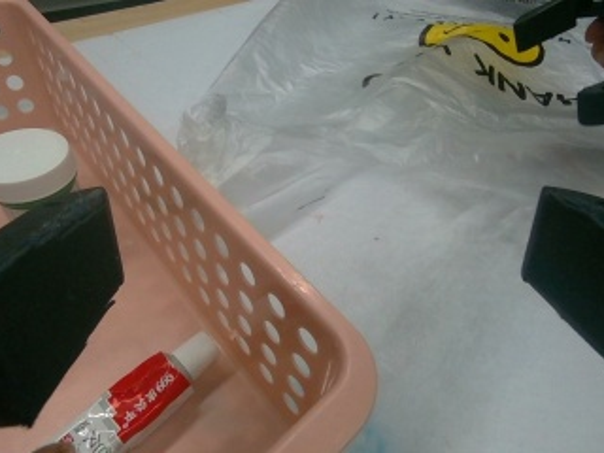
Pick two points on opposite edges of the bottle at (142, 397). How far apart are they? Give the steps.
True size ~ 2.2 cm
Edges: (124, 377), (163, 421)
Apparent size = sqrt((163 - 124)**2 + (421 - 377)**2) = 59 px
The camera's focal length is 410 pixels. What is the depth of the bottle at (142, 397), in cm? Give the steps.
Depth = focal length * true size / apparent size = 410 * 2.2 / 59 = 15.3 cm
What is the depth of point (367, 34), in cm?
39.9
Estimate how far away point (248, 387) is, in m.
0.175
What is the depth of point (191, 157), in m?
0.277
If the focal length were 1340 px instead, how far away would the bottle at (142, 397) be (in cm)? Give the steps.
Depth = focal length * true size / apparent size = 1340 * 2.2 / 59 = 50.0 cm
